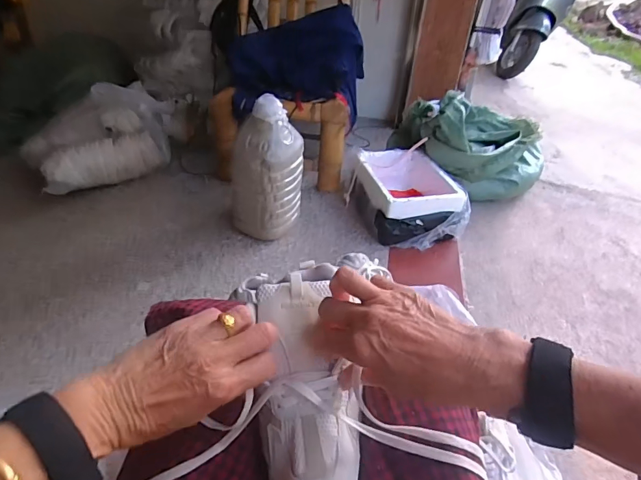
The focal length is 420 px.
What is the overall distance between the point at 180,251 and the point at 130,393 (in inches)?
38.38

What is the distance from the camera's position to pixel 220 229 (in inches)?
50.75

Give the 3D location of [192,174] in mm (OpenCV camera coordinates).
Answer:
(-473, -244, 1538)

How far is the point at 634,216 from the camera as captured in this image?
1.621 metres

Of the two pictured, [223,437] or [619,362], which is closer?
[223,437]

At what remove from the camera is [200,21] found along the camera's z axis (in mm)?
1599

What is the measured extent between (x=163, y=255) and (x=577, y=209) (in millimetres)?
1510

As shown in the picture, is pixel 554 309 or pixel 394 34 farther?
pixel 394 34

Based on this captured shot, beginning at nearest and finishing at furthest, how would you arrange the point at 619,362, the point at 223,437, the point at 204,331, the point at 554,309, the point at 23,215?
1. the point at 204,331
2. the point at 223,437
3. the point at 619,362
4. the point at 554,309
5. the point at 23,215

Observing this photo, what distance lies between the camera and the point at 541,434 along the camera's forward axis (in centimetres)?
24.9

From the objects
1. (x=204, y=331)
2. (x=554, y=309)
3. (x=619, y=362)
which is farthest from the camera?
(x=554, y=309)

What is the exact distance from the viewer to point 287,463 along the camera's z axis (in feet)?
1.110

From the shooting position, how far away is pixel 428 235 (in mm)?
1255

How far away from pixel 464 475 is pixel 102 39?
2.610 metres

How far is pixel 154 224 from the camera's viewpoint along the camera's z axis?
1317 millimetres

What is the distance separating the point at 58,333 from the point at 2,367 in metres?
0.117

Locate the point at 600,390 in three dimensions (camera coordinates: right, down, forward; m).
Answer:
(0.164, 0.089, 0.244)

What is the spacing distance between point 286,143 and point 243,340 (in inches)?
34.47

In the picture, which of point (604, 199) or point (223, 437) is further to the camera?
point (604, 199)

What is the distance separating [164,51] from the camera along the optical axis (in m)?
1.572

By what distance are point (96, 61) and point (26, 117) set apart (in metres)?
0.398

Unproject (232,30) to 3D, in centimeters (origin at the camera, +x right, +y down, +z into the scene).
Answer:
(-30.8, -73.3, 145.3)

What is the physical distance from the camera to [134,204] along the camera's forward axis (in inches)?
55.14
